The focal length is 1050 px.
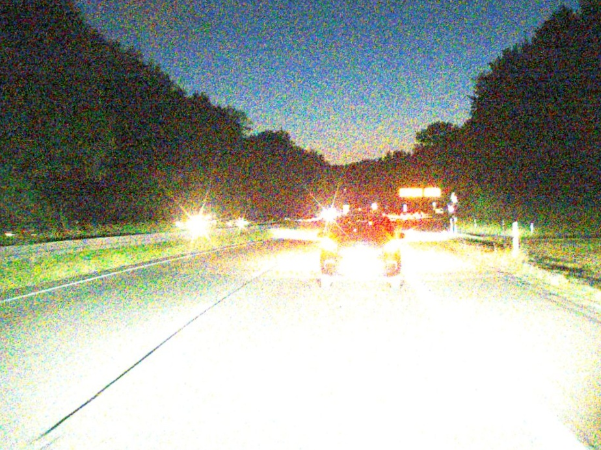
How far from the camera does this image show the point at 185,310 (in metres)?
17.1

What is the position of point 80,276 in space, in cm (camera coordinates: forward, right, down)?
(2535, -521, 118)

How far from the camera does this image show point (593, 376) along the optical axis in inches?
403

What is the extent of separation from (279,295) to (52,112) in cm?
5778

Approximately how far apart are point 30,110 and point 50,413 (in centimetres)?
6546

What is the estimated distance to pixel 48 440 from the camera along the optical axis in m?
7.29

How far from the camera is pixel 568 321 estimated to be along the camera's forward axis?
1553 centimetres

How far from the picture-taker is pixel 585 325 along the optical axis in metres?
15.0

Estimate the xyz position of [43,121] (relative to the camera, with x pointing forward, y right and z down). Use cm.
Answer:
(7292, -1755, -679)

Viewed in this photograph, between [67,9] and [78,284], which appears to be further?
[67,9]

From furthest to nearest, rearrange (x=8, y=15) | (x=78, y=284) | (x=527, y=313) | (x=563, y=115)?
(x=563, y=115)
(x=8, y=15)
(x=78, y=284)
(x=527, y=313)

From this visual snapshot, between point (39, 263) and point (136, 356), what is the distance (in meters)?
14.0

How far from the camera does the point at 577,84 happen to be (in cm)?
7540

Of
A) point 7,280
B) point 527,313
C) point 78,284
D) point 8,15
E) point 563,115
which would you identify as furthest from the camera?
point 563,115

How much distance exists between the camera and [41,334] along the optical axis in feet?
45.0

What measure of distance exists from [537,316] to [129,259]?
55.3 feet

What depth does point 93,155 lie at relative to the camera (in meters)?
78.8

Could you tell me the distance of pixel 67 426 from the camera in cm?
777

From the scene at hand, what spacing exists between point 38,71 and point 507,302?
5872 centimetres

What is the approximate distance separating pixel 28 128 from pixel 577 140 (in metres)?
38.6

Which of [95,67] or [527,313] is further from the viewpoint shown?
[95,67]

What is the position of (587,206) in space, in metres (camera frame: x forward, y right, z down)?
(75.67, 20.91, -1.26)
